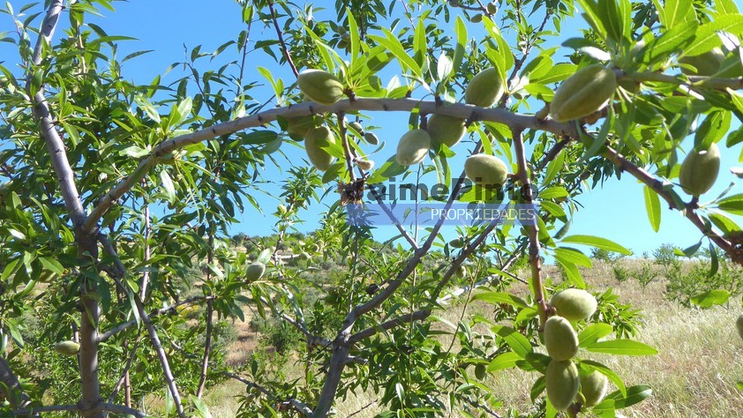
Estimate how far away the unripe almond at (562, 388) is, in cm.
55.0
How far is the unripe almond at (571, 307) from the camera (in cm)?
53.0
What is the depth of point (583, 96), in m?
0.32
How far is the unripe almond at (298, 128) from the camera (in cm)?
57.0
